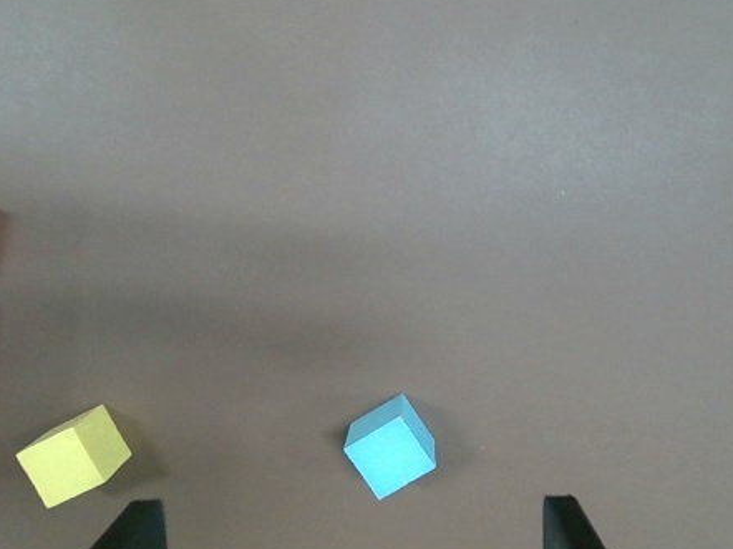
Check whether the sky-blue cube seen at [388, 448] measures more than 13 centimeters from side to side. True or false?
Answer: False
Guess how far the yellow cube seen at [80, 453] is from the lens. Answer in a sentence.
Answer: It's about 58.0 centimeters away.
What's the depth of the sky-blue cube seen at [388, 448] in this frame? Answer in a sentence.
Answer: It's roughly 57.1 centimeters from the lens.
